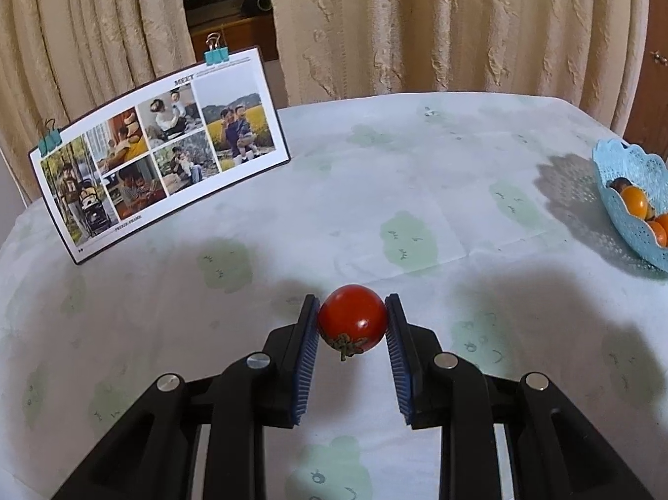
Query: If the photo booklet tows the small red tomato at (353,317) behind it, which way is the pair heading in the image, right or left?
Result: left
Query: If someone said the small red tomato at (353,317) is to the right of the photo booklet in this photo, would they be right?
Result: yes
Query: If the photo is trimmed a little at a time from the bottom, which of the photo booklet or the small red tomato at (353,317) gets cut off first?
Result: the small red tomato
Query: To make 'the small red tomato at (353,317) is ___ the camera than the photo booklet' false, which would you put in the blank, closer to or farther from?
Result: farther from
